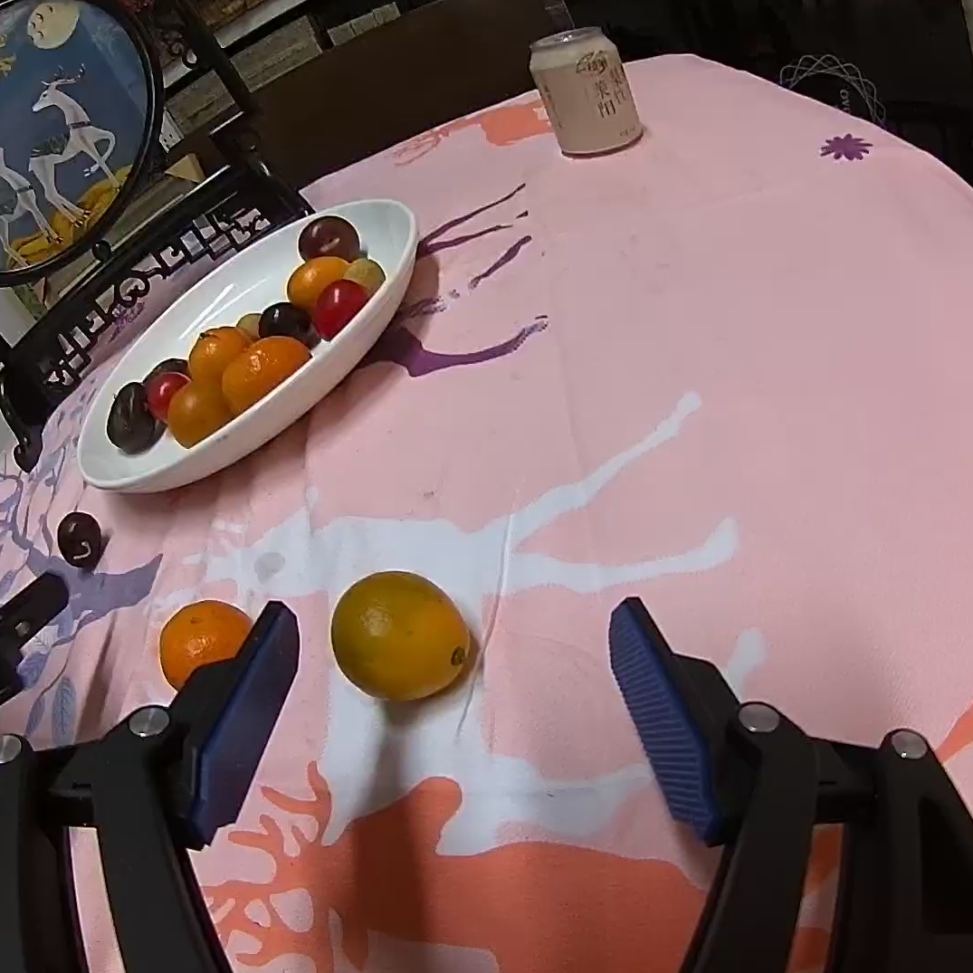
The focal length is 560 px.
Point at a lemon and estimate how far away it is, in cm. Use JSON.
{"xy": [400, 634], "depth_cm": 13.7}
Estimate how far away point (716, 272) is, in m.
0.21
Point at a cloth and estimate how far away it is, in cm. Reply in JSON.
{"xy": [785, 419], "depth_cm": 15.5}
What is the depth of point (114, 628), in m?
0.23
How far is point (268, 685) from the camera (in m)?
0.10
